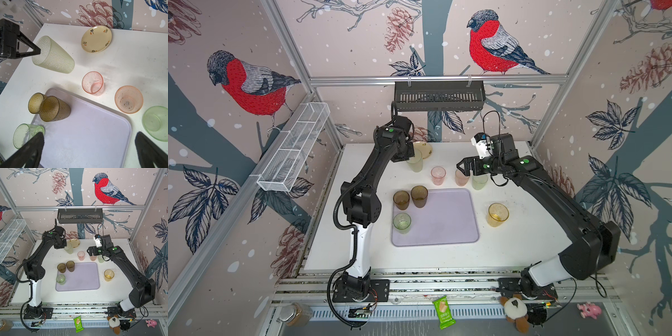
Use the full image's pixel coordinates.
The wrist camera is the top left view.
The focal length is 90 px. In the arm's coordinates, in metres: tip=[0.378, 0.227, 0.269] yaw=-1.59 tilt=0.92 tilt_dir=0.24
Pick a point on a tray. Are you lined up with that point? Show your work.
Tray: pixel (94, 116)
Spot straight below the gripper: (113, 131)
Gap right in the picture: about -0.067 m
Gap up in the picture: about 0.045 m
Picture right, in the arm's axes = (cos(yaw), sin(yaw)) = (cos(-1.59), sin(-1.59)) = (-0.019, -1.000)
Picture up, in the arm's axes = (-sin(yaw), cos(yaw)) = (1.000, -0.019)
Move = gap right * picture right + gap up * picture up = -0.067 * (-0.019, -1.000) + 0.045 * (1.000, -0.019) = (0.046, 0.066) m
Goal = tip + move = (0.378, 0.227) + (0.046, 0.066) = (0.424, 0.293) m
Distance to move = sqrt(0.046^2 + 0.066^2) = 0.080 m
Lined up (within 0.02 m)? 0.080 >= 0.02, so no
